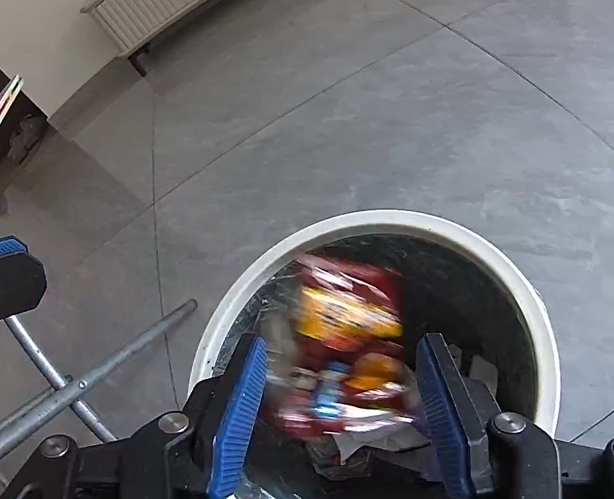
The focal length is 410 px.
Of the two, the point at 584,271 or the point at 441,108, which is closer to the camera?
the point at 584,271

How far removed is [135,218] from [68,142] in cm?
95.6

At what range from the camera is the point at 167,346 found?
2.203 feet

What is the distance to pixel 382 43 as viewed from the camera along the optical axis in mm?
844

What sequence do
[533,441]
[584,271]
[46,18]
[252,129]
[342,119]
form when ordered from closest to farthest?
[533,441]
[584,271]
[342,119]
[252,129]
[46,18]

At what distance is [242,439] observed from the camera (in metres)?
0.088

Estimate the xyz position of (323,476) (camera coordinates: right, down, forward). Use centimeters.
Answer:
(1.1, 19.8, 31.8)

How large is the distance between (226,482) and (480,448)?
0.052 m

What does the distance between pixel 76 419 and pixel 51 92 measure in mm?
1655

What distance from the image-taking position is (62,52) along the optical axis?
1.499 metres

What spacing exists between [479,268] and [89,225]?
3.498 ft

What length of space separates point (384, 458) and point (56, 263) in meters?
1.077

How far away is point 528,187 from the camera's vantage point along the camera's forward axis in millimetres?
515

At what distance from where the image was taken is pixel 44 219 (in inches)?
49.06

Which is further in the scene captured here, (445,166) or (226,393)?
(445,166)

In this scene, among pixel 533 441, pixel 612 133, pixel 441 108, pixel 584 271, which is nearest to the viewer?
pixel 533 441

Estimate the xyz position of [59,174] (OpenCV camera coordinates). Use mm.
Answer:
(-988, -289, 1393)

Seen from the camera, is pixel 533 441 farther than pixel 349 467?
No

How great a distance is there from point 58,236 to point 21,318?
0.921 ft

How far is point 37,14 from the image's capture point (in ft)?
4.272

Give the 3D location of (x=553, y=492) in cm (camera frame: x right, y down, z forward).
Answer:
(4.1, 4.2, 5.1)

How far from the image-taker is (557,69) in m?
0.590

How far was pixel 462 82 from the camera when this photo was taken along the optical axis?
67.2 cm
